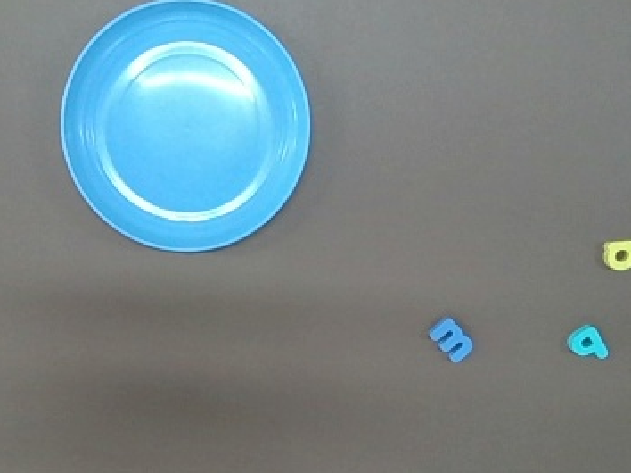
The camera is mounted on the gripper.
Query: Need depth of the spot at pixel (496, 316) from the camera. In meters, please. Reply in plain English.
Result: The camera depth at the spot at pixel (496, 316) is 0.617 m.
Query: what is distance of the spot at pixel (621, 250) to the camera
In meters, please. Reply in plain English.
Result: From the viewpoint of this photo, the spot at pixel (621, 250) is 0.619 m away.
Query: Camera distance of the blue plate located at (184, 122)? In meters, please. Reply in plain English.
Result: The photo places the blue plate located at (184, 122) at a depth of 0.555 m.
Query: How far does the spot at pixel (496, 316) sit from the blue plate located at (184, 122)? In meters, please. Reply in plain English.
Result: In the real scene, the blue plate located at (184, 122) and the spot at pixel (496, 316) are separated by 0.312 m, point to point.
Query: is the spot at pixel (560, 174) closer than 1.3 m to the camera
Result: yep
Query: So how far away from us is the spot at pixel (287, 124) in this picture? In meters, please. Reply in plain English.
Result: The range from the camera to the spot at pixel (287, 124) is 0.561 m.
